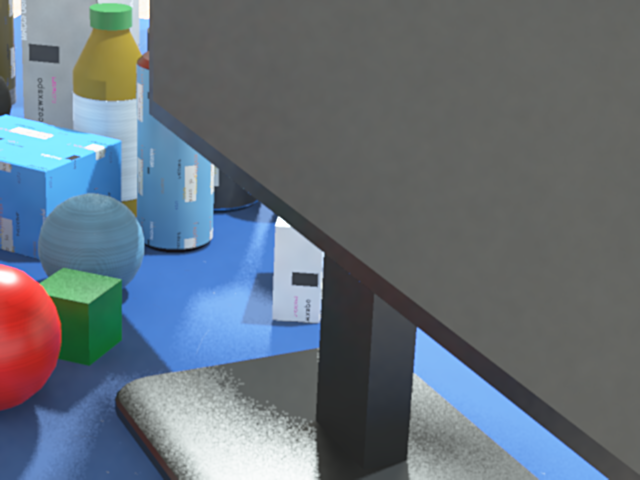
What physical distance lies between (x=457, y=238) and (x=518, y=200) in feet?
0.165

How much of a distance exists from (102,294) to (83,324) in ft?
0.069

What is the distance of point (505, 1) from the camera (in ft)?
1.801

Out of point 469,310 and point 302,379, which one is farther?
point 302,379

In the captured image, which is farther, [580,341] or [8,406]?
[8,406]

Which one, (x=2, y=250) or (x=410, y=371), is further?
(x=2, y=250)

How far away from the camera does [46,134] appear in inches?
41.02

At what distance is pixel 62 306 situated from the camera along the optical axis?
0.842 metres

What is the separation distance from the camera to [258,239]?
1.049 meters

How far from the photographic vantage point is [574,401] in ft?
1.772

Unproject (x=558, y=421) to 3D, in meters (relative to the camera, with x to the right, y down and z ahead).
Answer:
(0.090, 0.068, 0.552)

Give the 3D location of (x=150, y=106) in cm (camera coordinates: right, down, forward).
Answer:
(-10.7, -8.4, 92.6)

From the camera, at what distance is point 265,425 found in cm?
77.1

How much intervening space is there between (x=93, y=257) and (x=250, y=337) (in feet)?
0.355

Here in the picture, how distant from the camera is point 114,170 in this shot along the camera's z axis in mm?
1038

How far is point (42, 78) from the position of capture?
115.3 cm

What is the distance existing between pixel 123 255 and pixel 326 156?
246 mm
